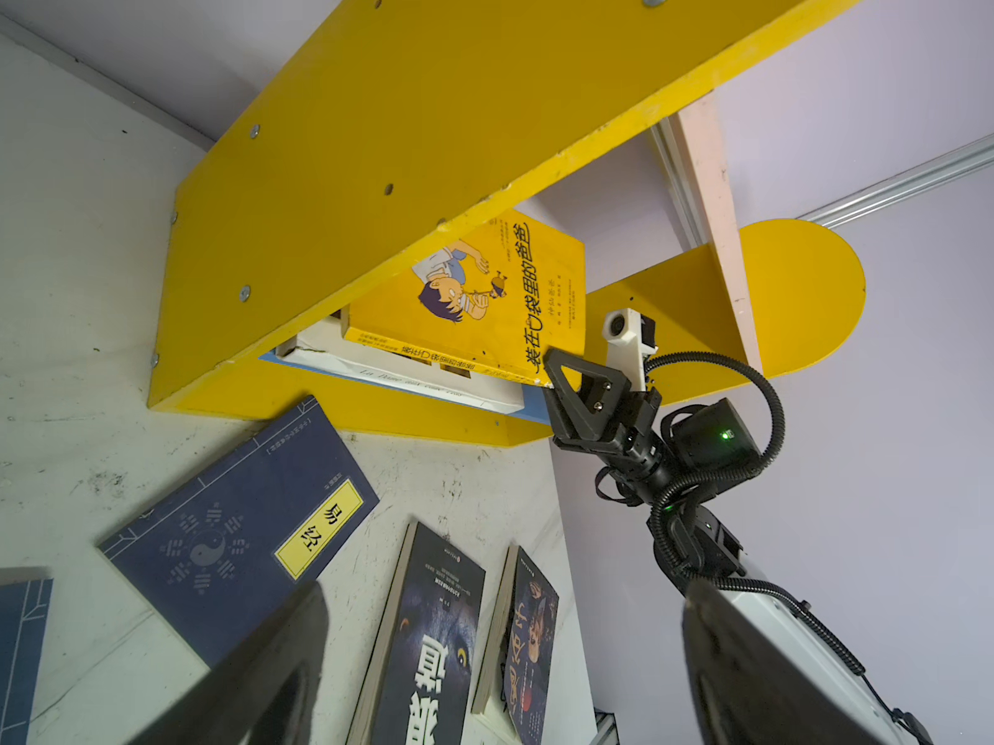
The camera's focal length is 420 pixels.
**Setting something down next to the navy book @ (250, 529) but not between the dark book @ (411, 707) and the navy book @ (250, 529), which side of the navy book @ (250, 529) should it go, left or right?**
left

**Which half of the picture (right or left) would you mask so that the navy book @ (250, 529) stays visible?**
right

